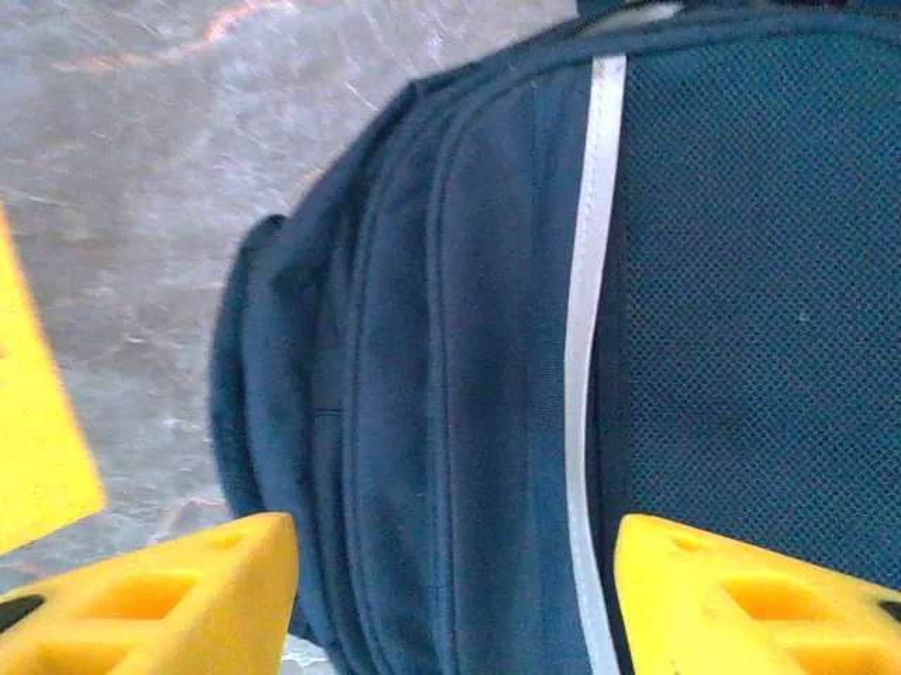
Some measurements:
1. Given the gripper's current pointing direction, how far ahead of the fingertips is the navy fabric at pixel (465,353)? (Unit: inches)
3.3
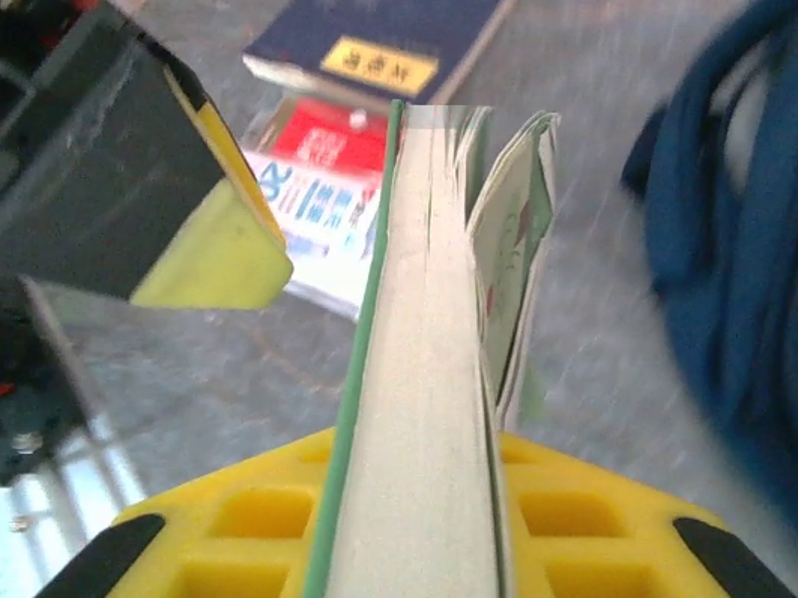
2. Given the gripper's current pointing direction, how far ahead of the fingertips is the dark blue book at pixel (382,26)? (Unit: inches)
15.5
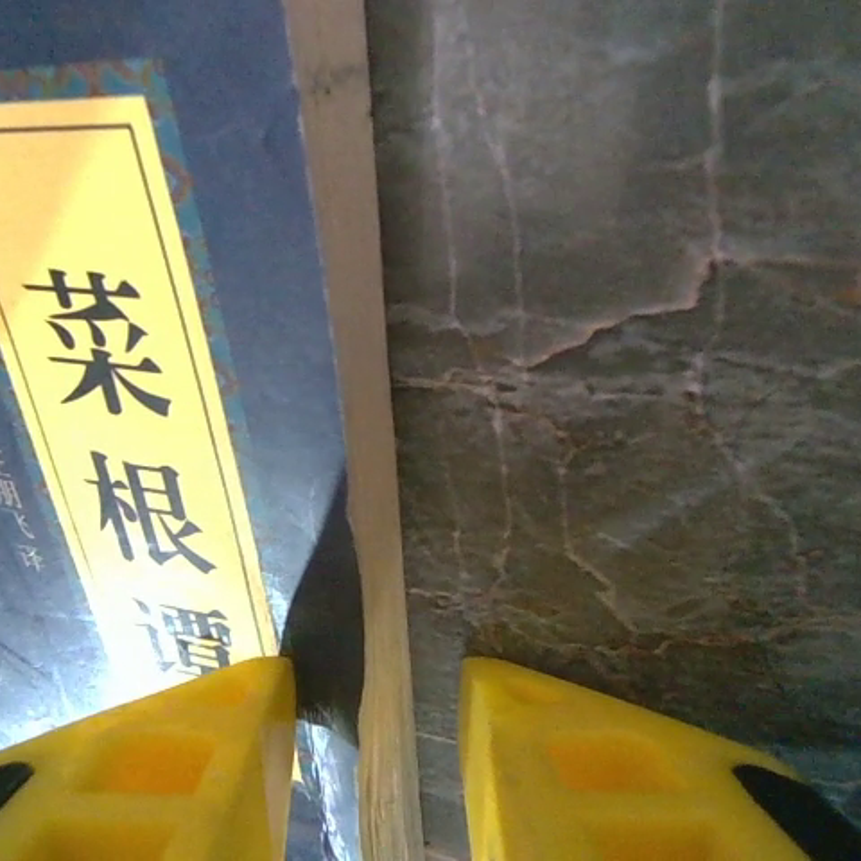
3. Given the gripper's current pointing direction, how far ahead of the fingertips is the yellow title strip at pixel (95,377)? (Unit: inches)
0.2
